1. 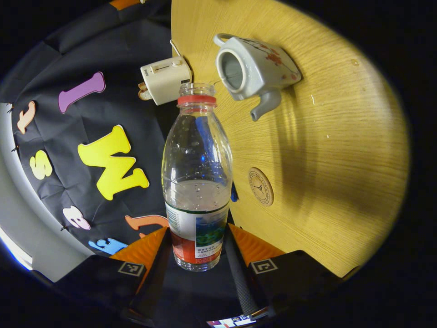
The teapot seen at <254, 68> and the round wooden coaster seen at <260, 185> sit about 31.2 cm from each other.
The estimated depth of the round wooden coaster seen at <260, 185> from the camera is 36.1 cm.
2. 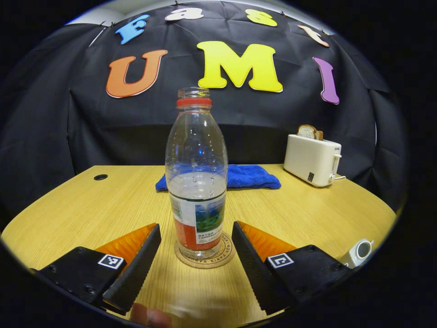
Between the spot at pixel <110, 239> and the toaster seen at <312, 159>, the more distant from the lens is the toaster seen at <312, 159>.
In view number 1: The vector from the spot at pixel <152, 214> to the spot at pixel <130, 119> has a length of 53.6 cm.
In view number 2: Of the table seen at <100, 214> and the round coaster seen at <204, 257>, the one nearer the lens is the round coaster.
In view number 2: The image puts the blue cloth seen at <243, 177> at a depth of 39.3 cm.
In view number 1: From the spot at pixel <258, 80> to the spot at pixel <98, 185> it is 81.1 cm.
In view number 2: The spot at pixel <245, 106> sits 48.9 cm from the camera.
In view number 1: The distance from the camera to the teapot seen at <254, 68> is 11.0 cm.
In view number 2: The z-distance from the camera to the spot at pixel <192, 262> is 14.3 cm.
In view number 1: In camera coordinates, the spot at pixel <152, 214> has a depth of 64.3 cm.
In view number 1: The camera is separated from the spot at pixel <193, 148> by 9.6 cm.
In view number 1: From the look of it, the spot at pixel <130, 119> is 50.9 cm from the camera.
